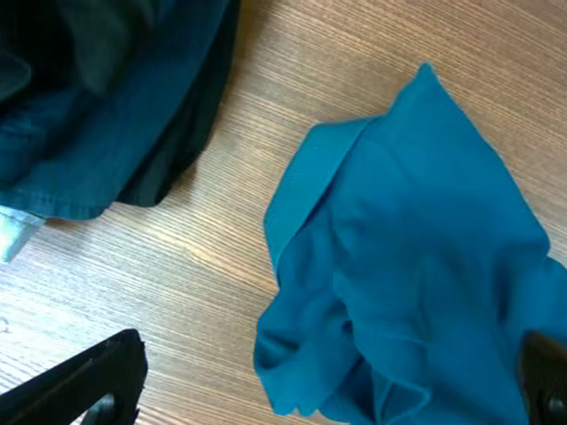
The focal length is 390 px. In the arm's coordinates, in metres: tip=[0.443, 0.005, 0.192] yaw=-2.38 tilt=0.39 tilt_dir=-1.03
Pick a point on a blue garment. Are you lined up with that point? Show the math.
Blue garment: at (421, 278)
Spot straight below the gripper: (309, 241)
Error right in the image ≈ 0.084 m
Error up in the image ≈ -0.029 m
Image right, in the arm's axes = (cos(yaw), sin(yaw)) = (cos(-2.38), sin(-2.38)) = (-0.724, -0.690)
Image up, in the arm's axes = (-sin(yaw), cos(yaw)) = (0.690, -0.724)
Move = error right × image right + error up × image up = 0.084 × (-0.724, -0.690) + (-0.029) × (0.690, -0.724) = (-0.081, -0.037) m
New position = tip + move = (0.443, 0.005) + (-0.081, -0.037) = (0.362, -0.032) m
Distance to move = √((-0.081)² + (-0.037)²) = 0.089 m
Lined up (within 0.02 m)? 0.089 ≥ 0.02, so no
